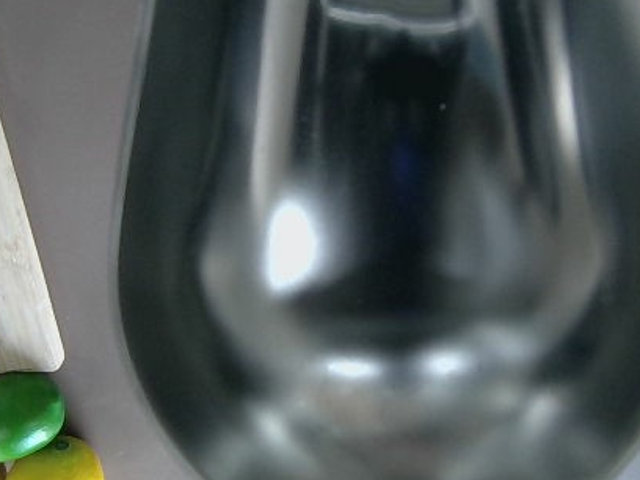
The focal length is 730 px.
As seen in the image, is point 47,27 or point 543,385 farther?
point 47,27

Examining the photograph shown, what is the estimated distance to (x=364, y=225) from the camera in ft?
0.395

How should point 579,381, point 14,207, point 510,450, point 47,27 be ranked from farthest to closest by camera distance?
point 14,207
point 47,27
point 579,381
point 510,450

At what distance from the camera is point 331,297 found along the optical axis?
112 mm

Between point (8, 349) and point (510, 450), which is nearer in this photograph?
point (510, 450)

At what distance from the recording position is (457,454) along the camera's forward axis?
0.330 ft

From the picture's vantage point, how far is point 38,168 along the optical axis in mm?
407

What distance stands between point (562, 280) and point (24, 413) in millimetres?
389

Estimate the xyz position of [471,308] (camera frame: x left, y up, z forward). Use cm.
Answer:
(-2.4, -1.1, 11.6)

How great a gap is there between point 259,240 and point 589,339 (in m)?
0.064

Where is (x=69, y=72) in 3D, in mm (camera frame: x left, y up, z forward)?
(130, 87, 383)

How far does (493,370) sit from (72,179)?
0.346 metres

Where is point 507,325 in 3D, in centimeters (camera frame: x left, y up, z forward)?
(-3.0, -1.4, 11.6)

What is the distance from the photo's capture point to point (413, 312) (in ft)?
0.367

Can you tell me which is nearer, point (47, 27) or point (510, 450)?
point (510, 450)

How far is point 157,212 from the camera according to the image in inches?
4.96

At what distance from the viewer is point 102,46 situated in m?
0.376

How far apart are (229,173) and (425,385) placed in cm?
4.9

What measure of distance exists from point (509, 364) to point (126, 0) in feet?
1.036

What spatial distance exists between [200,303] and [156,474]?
436 millimetres

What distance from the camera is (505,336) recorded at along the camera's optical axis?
115 mm

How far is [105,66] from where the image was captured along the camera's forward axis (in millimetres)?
381

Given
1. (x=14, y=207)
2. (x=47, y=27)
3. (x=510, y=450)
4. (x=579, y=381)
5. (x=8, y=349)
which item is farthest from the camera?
(x=8, y=349)
